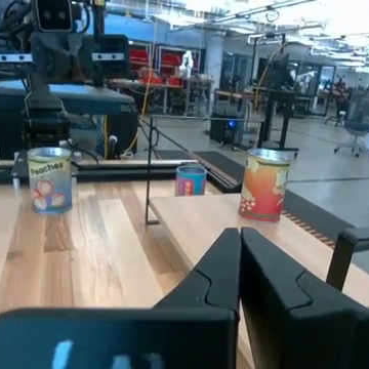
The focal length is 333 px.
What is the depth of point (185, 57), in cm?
481.4
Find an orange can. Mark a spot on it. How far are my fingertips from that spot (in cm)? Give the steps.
Where the fingertips would meet: pixel (239, 242), depth ≈ 10.9 cm
Orange can: pixel (265, 184), depth ≈ 47.9 cm
Forward = object depth − fingertip depth = 47.9 − 10.9 = 37.0 cm
Right of the fingertips ≈ 7.3 cm
Down from the fingertips ≈ -2.0 cm
Total distance = √(forward² + right² + down²) = √(37.0² + 7.3² + (-2.0)²) = 37.8 cm
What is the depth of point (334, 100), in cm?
509.0
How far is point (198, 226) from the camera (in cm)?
46.1
